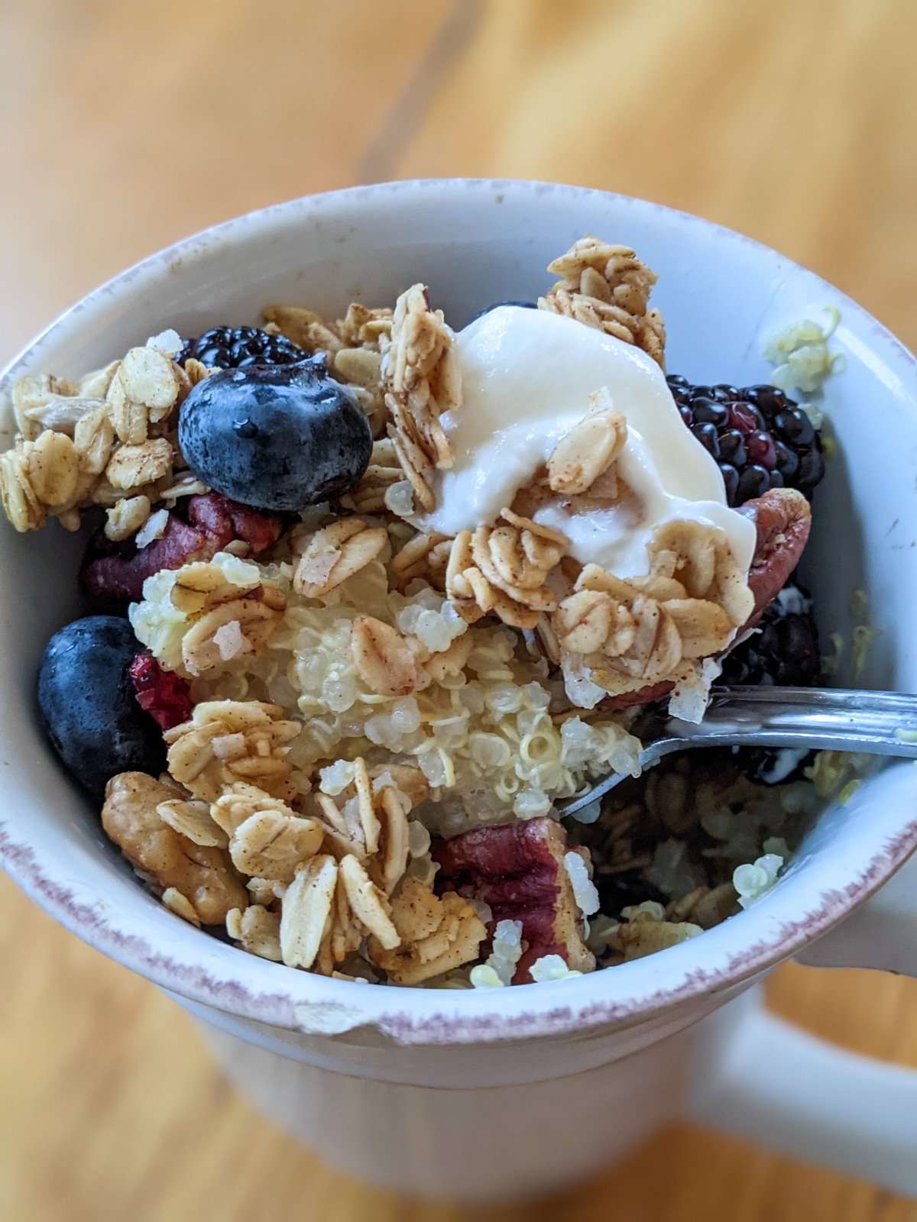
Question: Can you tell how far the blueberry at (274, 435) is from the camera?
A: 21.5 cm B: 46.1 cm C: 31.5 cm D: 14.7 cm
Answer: D: 14.7 cm

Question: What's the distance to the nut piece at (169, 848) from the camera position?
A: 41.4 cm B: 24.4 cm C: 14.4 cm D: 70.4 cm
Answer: C: 14.4 cm

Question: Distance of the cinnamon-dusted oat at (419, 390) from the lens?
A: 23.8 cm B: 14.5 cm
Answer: B: 14.5 cm

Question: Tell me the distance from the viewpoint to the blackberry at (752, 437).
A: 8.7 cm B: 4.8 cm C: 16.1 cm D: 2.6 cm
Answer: C: 16.1 cm

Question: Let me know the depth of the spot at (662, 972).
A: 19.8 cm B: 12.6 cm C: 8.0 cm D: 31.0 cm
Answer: B: 12.6 cm

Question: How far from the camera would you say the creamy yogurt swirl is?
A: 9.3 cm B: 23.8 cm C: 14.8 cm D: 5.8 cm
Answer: C: 14.8 cm

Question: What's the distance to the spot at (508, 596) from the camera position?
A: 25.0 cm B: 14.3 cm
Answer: B: 14.3 cm

